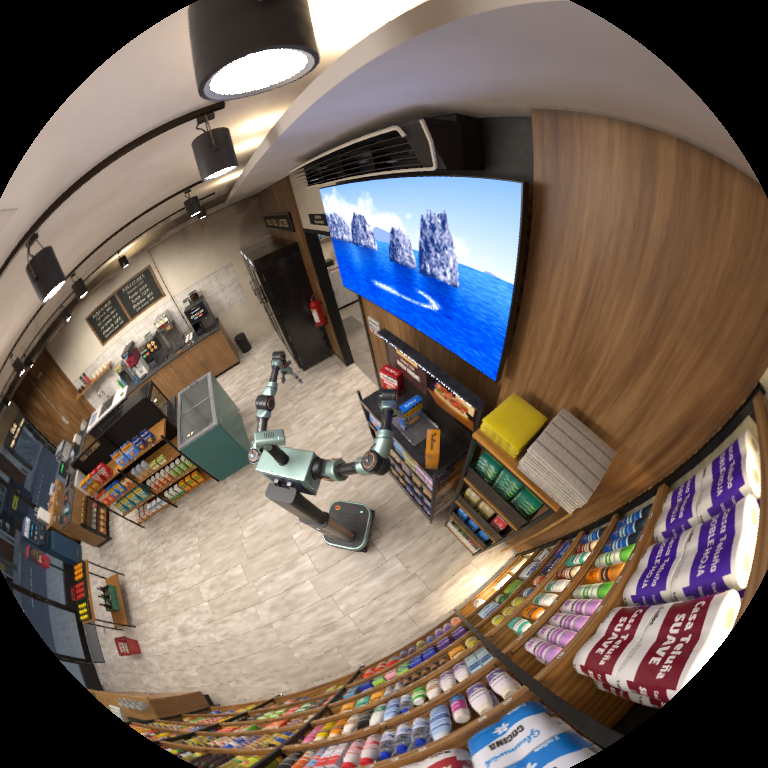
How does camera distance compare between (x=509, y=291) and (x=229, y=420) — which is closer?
(x=509, y=291)

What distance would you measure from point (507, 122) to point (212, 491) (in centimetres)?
417.1

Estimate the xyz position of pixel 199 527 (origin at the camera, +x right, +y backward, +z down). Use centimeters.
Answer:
(-235.9, -232.8, 183.5)

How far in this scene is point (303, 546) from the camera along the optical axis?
2.185 m

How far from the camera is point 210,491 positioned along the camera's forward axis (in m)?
2.688

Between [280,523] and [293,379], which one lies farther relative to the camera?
[293,379]

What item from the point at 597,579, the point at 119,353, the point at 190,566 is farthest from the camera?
the point at 119,353

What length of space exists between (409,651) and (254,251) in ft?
15.588

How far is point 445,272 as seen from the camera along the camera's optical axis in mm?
892

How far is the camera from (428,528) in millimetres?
2191

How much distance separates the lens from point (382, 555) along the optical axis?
6.776 ft

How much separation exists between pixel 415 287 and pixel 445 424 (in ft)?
2.794

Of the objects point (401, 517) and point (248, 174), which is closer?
point (248, 174)

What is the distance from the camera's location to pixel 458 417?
1354 mm

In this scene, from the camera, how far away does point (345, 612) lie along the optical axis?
5.537ft

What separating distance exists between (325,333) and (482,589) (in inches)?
150.48

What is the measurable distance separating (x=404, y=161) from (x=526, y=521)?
156.3 centimetres

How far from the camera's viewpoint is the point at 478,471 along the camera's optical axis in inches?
44.85

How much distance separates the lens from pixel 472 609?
57.22 inches

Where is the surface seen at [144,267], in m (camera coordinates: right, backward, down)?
(-4.147, -2.734, -2.017)

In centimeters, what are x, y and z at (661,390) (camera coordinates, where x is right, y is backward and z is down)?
(80.0, -42.8, 1.9)

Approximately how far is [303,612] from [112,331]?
17.812ft

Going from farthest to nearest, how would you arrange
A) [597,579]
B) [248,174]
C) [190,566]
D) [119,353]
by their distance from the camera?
[119,353]
[190,566]
[248,174]
[597,579]
